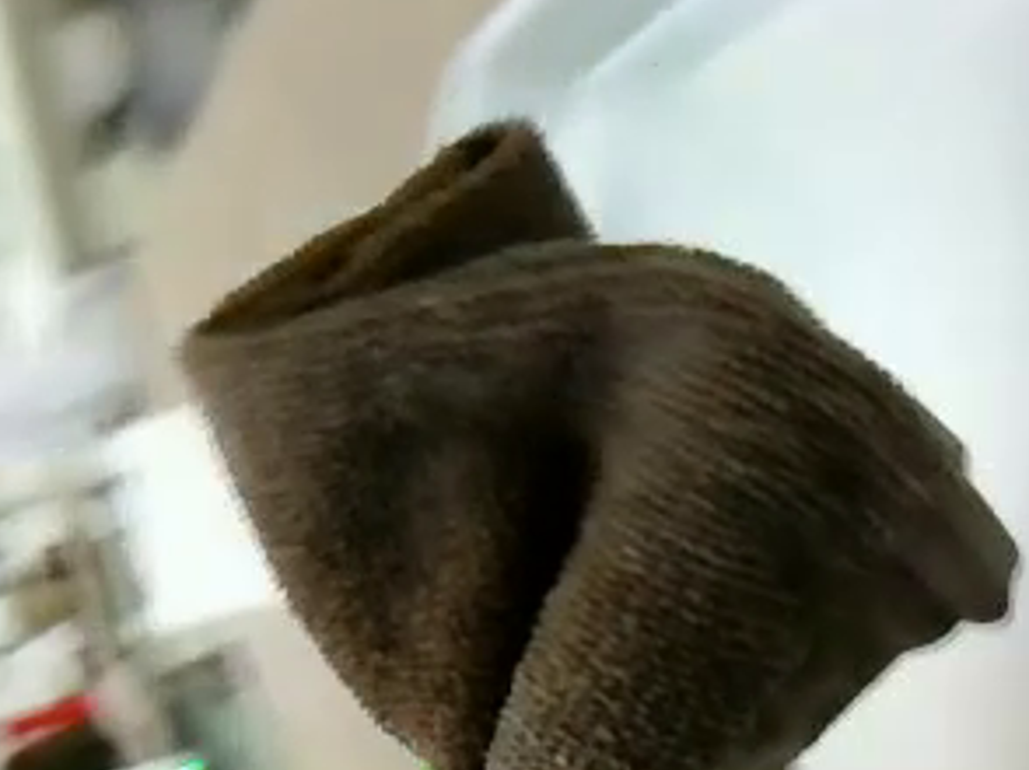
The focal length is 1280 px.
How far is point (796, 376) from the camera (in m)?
0.11
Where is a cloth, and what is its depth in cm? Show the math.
Position in the image: (596, 516)
Opposite edges: (406, 741), (981, 500)
Apparent size = √((981 − 406)² + (741 − 500)²) = 623 px
True size ≈ 6.1 cm
Distance from the camera = focal length × true size ÷ apparent size = 1280 × 6.1 ÷ 623 = 12.5 cm
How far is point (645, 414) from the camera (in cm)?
11.3
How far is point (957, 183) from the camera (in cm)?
21.6
